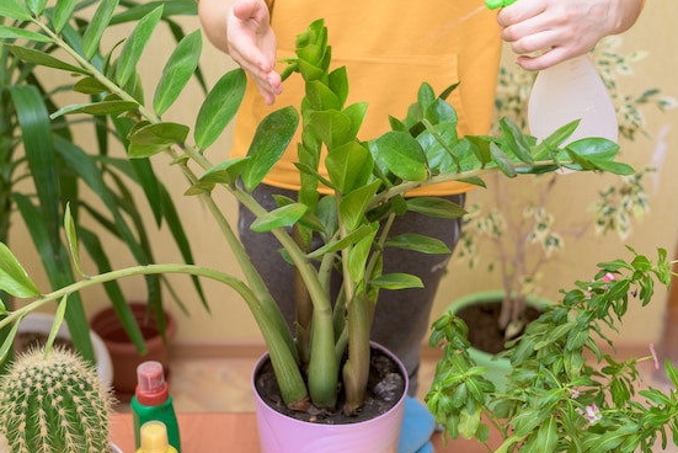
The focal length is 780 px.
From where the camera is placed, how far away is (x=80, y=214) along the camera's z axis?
2064 mm

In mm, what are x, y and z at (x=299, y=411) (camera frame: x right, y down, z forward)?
(-44, 205, 856)

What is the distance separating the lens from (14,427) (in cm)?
75

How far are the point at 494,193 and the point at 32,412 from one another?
1514 millimetres

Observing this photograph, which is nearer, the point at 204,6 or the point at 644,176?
the point at 204,6

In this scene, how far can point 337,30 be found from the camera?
1028mm

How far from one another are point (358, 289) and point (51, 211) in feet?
2.28

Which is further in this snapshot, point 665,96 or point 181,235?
point 665,96

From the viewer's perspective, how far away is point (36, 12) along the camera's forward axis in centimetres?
76

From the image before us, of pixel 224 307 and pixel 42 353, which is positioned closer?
pixel 42 353

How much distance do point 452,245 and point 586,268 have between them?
1180 mm

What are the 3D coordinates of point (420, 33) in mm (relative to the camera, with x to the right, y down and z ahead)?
(107, -253, 1022)

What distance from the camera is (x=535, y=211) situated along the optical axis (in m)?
1.93

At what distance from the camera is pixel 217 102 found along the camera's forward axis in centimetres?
77

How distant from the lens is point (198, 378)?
2224mm

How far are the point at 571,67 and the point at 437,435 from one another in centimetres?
51

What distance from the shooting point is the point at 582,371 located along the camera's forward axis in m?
0.80

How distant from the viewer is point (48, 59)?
72 cm

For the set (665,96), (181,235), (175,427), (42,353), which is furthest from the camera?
(665,96)

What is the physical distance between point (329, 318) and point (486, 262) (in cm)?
144

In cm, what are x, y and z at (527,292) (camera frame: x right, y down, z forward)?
(48, 17, 197)

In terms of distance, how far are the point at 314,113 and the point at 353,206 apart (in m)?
0.10

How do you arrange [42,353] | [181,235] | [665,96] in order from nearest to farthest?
[42,353] < [181,235] < [665,96]
